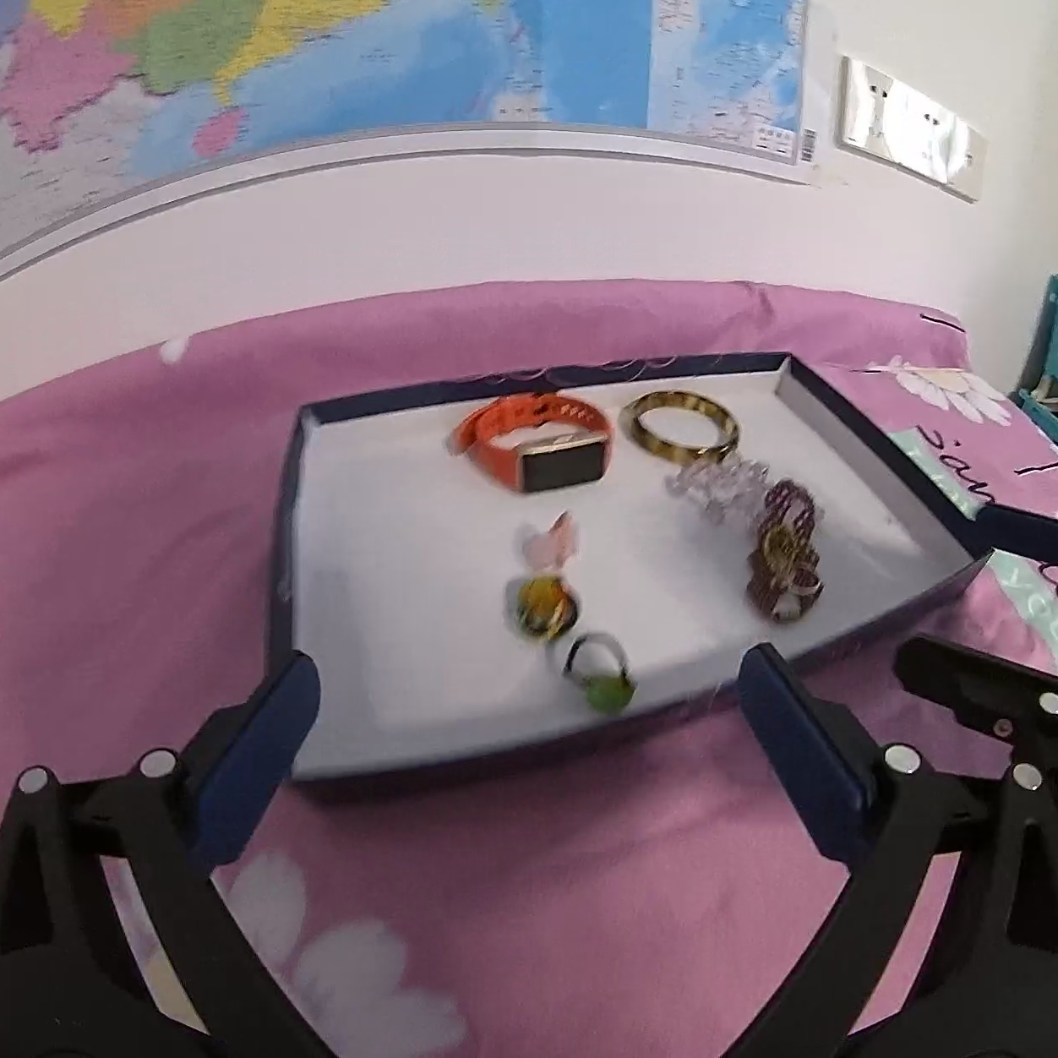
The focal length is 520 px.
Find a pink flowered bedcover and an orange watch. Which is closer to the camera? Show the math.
Pink flowered bedcover: pixel (615, 903), depth ≈ 11.3 cm
Orange watch: pixel (564, 460), depth ≈ 22.9 cm
Depths: 11.3 < 22.9
Closer: pink flowered bedcover
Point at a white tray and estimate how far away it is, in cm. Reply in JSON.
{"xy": [404, 544], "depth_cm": 21.1}
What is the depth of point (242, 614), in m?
0.183
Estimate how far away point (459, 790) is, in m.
0.139
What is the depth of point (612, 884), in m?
0.118
